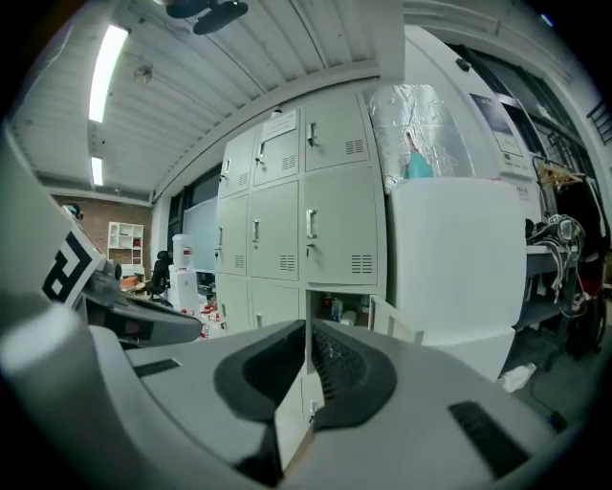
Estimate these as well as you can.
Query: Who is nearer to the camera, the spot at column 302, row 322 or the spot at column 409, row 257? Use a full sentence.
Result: From the camera's viewpoint, the closer of the spot at column 302, row 322 and the spot at column 409, row 257 is the spot at column 302, row 322.
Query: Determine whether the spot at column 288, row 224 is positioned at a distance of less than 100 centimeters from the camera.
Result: Yes.
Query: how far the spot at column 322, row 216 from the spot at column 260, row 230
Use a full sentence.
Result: The actual distance between the spot at column 322, row 216 and the spot at column 260, row 230 is close to 30.2 centimeters.
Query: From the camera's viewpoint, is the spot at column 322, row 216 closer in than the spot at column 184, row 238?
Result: Yes.
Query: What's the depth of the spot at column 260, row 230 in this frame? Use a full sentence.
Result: Seen from the camera, the spot at column 260, row 230 lies at a depth of 64.6 centimeters.
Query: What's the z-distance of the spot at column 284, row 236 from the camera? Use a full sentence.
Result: The depth at the spot at column 284, row 236 is 59.2 centimeters.
